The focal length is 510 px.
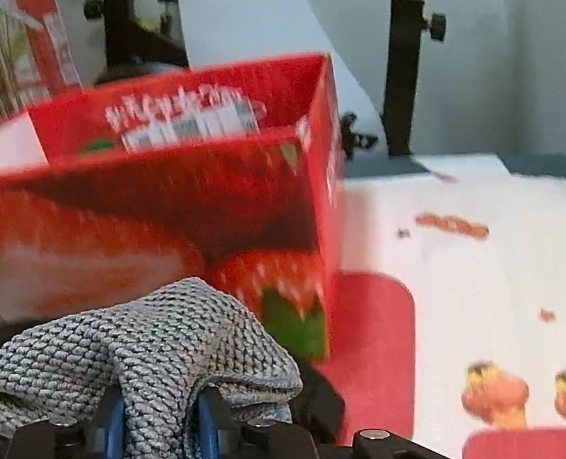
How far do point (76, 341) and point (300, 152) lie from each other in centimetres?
13.7

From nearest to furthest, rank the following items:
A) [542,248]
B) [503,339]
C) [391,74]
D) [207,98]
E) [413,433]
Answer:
1. [413,433]
2. [503,339]
3. [542,248]
4. [207,98]
5. [391,74]

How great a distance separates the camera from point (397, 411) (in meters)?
0.246

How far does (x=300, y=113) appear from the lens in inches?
17.59

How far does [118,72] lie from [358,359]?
945 mm

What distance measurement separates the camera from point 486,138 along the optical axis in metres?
1.242

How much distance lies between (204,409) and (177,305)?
0.039m

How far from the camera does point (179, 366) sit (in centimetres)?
12.2

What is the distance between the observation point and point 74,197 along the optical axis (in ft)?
0.844

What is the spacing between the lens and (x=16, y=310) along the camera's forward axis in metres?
0.306

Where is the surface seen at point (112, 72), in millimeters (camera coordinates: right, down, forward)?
(-354, -346, 1045)

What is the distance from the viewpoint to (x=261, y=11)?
1068mm

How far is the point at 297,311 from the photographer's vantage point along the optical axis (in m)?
0.271

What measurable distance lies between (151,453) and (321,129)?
0.203 meters

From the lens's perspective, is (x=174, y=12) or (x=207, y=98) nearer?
(x=207, y=98)

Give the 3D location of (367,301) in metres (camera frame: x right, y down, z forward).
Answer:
(0.056, 0.045, 0.330)

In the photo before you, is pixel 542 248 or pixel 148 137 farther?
pixel 148 137

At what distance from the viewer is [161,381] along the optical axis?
0.118 metres

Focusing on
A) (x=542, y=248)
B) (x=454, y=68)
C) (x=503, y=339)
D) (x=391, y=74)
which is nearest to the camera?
(x=503, y=339)

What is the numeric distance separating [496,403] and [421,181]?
285 millimetres

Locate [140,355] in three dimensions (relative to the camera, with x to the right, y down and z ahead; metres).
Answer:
(-0.034, 0.031, 0.122)

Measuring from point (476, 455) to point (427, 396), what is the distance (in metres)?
0.045

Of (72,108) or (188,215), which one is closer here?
(188,215)
